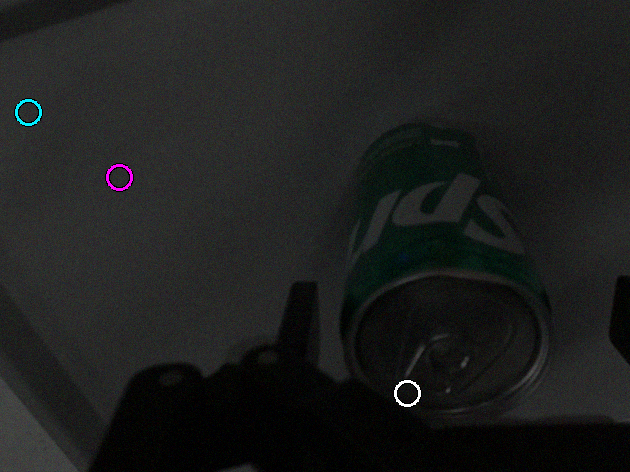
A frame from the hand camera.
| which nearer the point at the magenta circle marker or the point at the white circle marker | The point at the white circle marker |
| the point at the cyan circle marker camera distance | 9 inches |
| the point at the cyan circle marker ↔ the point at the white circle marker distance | 7 inches |
